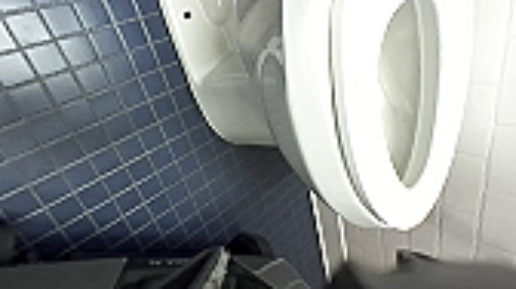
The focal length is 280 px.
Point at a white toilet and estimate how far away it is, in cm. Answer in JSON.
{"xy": [330, 78], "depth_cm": 28.9}
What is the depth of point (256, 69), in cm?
41.6
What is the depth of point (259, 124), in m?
0.574
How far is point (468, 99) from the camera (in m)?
0.529
